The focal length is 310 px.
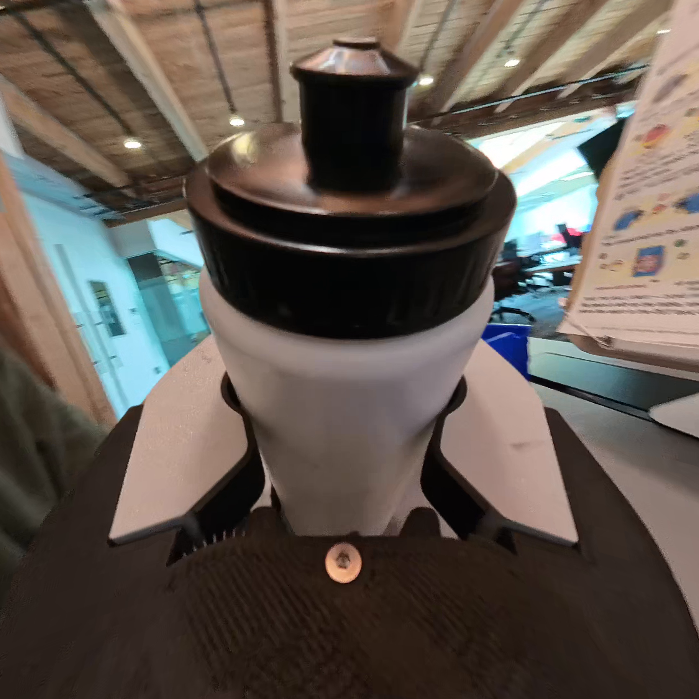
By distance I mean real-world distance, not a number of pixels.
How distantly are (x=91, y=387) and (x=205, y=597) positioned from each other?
1.007 metres

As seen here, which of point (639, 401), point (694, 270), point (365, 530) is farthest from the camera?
point (639, 401)

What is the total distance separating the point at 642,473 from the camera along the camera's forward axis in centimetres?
27.0

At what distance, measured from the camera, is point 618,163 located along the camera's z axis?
1.081 feet

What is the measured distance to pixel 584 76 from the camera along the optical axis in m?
4.928

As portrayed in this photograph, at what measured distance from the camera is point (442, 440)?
0.250ft

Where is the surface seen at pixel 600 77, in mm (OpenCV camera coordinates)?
(3909, -4242, 4860)

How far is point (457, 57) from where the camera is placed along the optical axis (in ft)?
13.437

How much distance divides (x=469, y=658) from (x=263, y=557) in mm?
32

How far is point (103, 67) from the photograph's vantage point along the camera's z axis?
2.775 meters

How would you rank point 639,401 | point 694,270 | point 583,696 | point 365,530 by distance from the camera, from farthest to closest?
1. point 639,401
2. point 694,270
3. point 365,530
4. point 583,696

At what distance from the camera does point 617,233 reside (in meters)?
0.315

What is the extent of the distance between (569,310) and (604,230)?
87 mm

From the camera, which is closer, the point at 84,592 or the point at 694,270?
the point at 84,592

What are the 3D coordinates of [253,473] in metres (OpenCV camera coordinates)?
(-0.023, 0.029, 0.073)

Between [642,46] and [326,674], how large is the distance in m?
8.207

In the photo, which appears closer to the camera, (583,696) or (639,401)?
(583,696)

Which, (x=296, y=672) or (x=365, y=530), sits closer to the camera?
(x=296, y=672)

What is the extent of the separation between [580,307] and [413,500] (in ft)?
0.878

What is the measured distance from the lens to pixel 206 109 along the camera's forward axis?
3.682 metres

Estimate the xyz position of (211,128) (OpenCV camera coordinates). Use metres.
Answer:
(-1.848, -2.956, 4.067)

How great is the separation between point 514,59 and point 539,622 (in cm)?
636.4

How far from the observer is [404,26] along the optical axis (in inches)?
117.72
